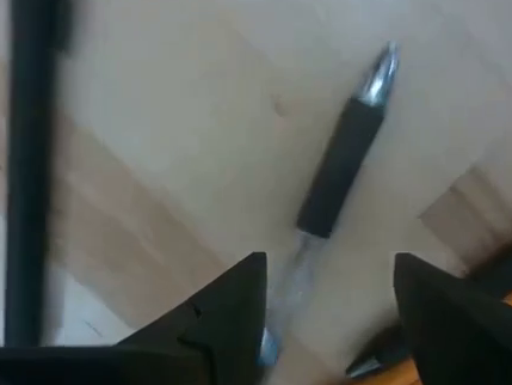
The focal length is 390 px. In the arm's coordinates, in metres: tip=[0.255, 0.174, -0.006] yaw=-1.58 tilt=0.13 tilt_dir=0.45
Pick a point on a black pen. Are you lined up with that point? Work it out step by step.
Black pen: pixel (337, 179)
Going straight down, the gripper lands at: (331, 255)
Offset right in the picture ≈ 0.001 m
Offset up in the picture ≈ 0.024 m
Picture right, in the arm's axes = (cos(yaw), sin(yaw)) = (cos(-1.58), sin(-1.58)) = (-0.009, -1.000)
Picture up, in the arm's axes = (-sin(yaw), cos(yaw)) = (1.000, -0.009)
Move = offset right * picture right + offset up * picture up = 0.001 * (-0.009, -1.000) + 0.024 * (1.000, -0.009) = (0.024, -0.001) m
Goal = tip + move = (0.255, 0.174) + (0.024, -0.001) = (0.279, 0.173) m
Length of the move = sqrt(0.024^2 + (-0.001)^2) = 0.024 m
Lined up (within 0.02 m)? 0.024 >= 0.02, so no
